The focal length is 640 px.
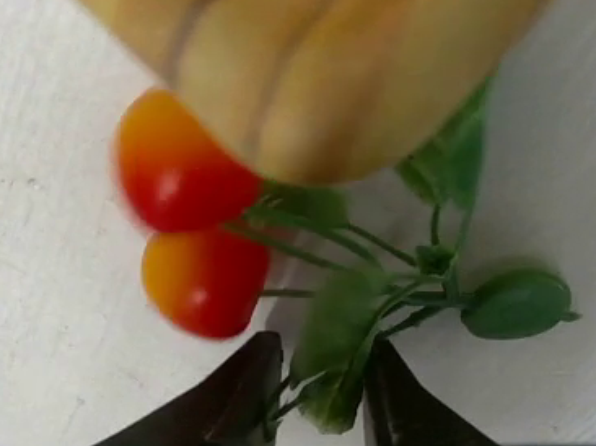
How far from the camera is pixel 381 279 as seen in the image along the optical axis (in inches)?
5.19

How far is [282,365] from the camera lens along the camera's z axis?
11.9 cm

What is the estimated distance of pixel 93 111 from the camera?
0.409 feet

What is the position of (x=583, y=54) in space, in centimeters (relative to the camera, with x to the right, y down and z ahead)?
(4.9, -2.9, 11.0)

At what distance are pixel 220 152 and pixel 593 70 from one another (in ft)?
0.217

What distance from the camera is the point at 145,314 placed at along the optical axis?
0.150 meters

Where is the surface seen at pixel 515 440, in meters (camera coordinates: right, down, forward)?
(0.058, 0.058, 0.161)

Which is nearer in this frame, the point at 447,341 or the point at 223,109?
the point at 223,109

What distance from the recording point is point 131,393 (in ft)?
0.538

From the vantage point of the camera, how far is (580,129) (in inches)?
4.58

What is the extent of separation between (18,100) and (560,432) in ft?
0.482

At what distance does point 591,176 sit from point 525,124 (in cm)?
1.8

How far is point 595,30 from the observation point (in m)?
0.107

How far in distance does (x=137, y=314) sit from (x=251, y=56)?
112 mm

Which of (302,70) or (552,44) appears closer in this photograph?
(302,70)

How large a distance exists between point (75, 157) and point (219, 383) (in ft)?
0.180

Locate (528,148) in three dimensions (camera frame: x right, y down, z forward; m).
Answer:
(0.044, -0.014, 0.119)

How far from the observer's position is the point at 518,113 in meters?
0.116

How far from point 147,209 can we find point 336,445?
9.0 cm

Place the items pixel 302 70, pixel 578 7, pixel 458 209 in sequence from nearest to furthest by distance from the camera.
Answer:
pixel 302 70
pixel 578 7
pixel 458 209

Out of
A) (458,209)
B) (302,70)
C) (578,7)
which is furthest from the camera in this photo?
(458,209)

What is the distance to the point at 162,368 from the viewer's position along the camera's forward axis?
0.159 metres

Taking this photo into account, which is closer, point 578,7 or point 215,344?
point 578,7
